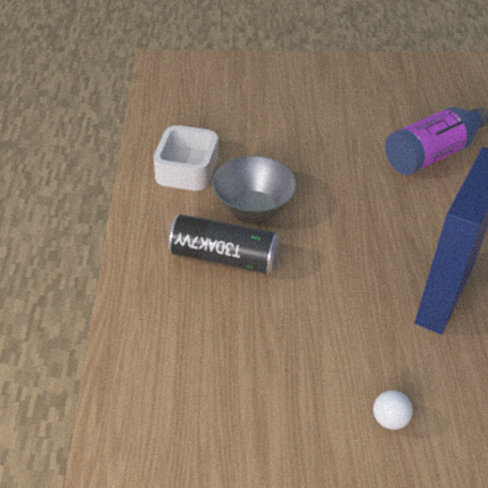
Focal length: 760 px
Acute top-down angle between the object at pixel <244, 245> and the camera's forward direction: 77°
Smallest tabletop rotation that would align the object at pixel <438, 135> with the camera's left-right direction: 35°
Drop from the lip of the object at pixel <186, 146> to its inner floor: 0.032m
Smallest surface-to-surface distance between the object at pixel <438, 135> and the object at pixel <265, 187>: 0.163m
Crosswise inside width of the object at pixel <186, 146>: 0.062m
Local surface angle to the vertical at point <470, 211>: 90°
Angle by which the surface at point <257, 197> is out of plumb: 89°
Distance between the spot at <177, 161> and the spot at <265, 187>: 0.139m
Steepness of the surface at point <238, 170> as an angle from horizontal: 63°
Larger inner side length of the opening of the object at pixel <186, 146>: 0.073m
